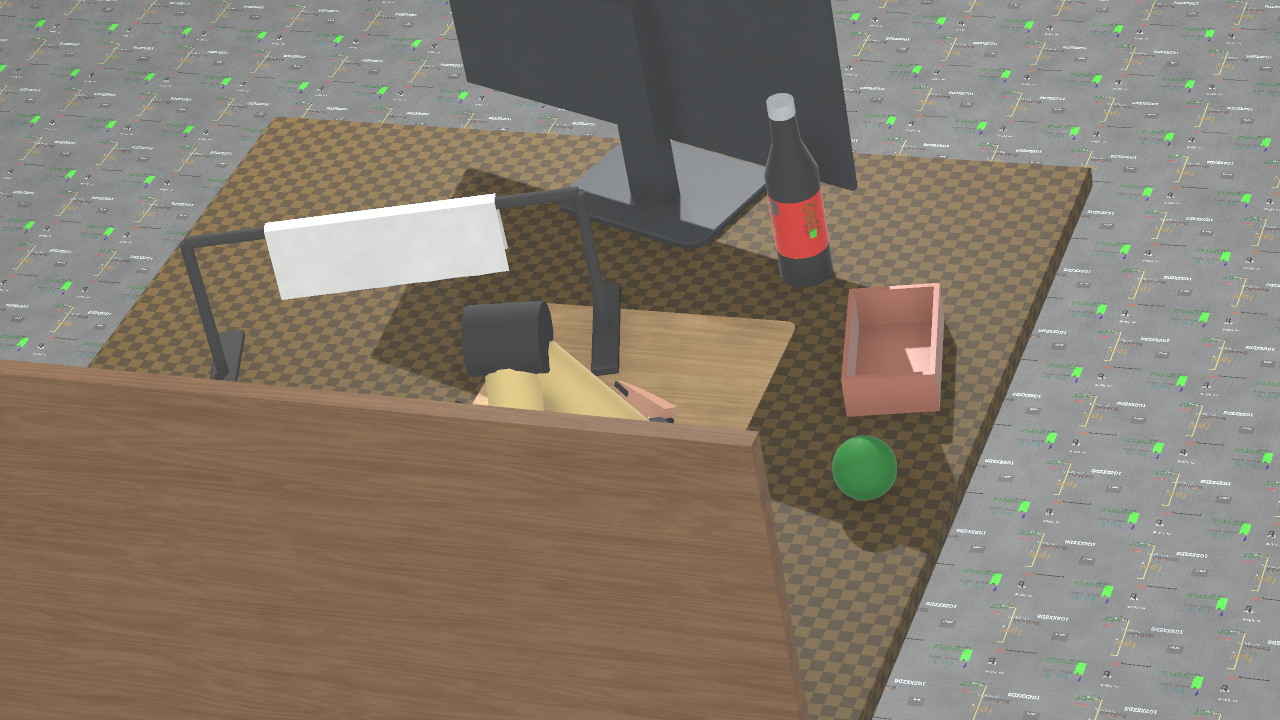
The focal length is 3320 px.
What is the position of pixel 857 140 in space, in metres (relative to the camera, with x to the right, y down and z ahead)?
(0.360, -0.363, 5.489)

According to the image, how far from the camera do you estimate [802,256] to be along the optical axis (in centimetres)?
370.2

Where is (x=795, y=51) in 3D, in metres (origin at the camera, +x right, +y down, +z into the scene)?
(0.171, -0.338, 3.640)

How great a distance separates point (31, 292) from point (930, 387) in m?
2.421

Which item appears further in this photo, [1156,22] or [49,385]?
[1156,22]

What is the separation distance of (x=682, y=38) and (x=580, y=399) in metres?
0.723

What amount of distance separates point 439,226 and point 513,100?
2164mm

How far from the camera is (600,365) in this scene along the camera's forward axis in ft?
11.968

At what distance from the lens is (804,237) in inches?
145.16

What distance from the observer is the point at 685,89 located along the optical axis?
3.790 meters

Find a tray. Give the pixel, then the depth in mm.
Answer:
[893,350], 3603 mm

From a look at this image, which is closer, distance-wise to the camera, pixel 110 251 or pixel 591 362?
pixel 591 362

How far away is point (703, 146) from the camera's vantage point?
12.556 ft

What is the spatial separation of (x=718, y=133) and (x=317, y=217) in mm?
484

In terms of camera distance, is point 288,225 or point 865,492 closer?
point 865,492

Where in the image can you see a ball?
[864, 467]

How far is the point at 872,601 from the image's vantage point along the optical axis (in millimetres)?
3285

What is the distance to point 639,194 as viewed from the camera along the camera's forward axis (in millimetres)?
3906

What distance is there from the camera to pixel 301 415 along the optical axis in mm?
2921
